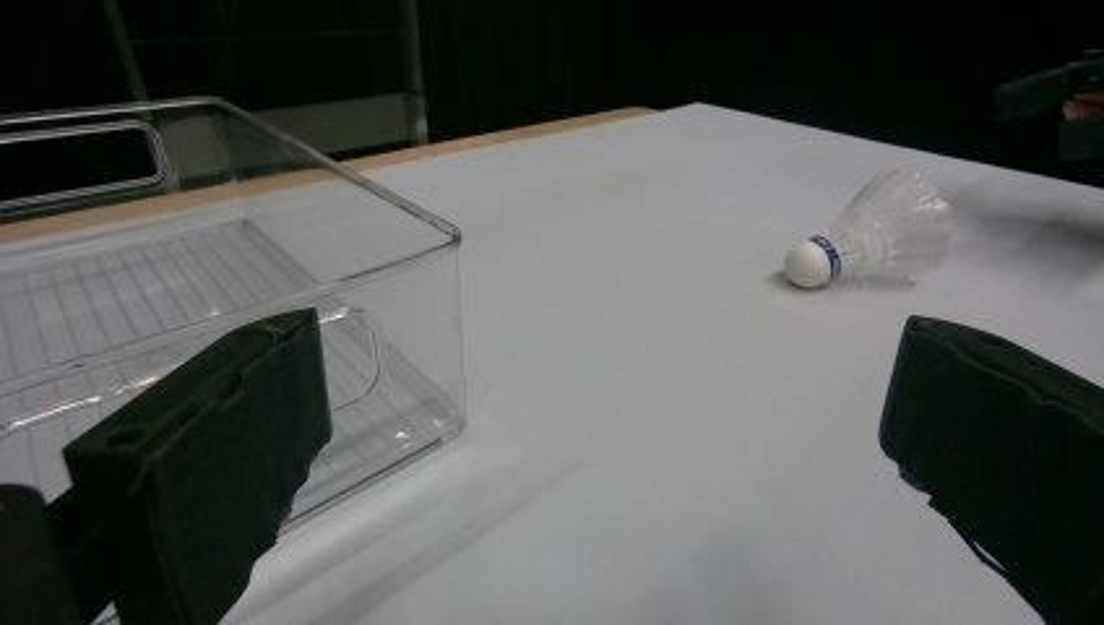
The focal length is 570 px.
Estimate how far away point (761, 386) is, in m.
0.241
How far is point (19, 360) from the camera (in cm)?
23.5
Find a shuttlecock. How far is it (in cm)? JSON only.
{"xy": [881, 235], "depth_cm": 30.0}
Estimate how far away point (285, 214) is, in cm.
30.4
